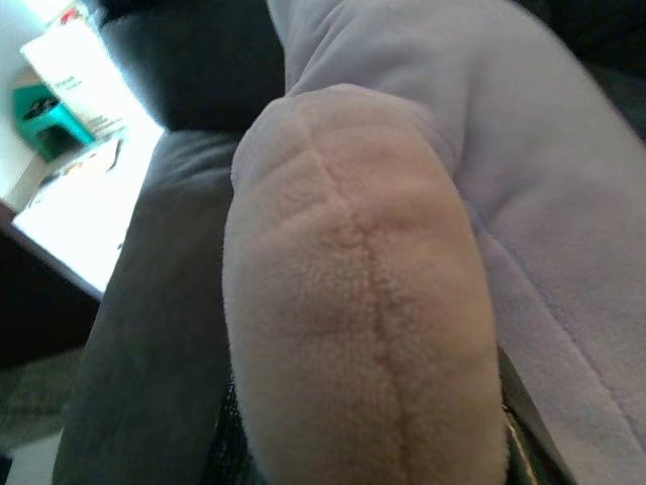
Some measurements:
* **the surface at (359, 260) z-depth:** 5.6 centimetres
* **bunched pink plush pixel:** (373, 304)
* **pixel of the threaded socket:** No threaded socket in this image
* **nearest pick (the surface at (589, 299), the surface at (271, 216)):** The surface at (271, 216)
